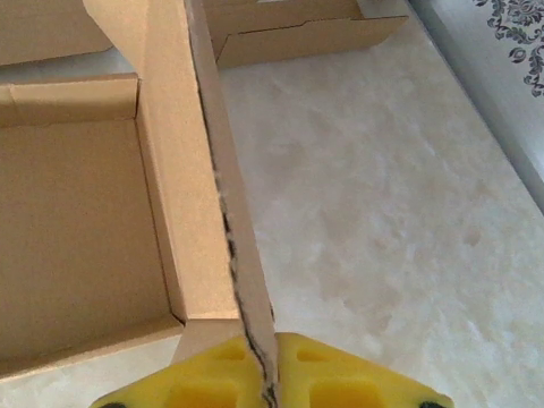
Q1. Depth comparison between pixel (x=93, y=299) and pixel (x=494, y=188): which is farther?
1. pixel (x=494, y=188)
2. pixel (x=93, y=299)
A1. 1

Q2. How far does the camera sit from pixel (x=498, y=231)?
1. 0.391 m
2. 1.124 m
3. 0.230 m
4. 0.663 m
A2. 1

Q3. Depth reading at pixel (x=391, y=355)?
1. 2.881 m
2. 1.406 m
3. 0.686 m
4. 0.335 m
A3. 4

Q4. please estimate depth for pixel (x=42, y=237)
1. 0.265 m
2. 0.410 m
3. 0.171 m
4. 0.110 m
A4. 1

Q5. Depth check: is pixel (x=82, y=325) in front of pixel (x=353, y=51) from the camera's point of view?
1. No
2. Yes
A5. 2

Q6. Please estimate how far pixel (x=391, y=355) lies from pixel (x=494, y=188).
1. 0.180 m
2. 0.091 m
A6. 1

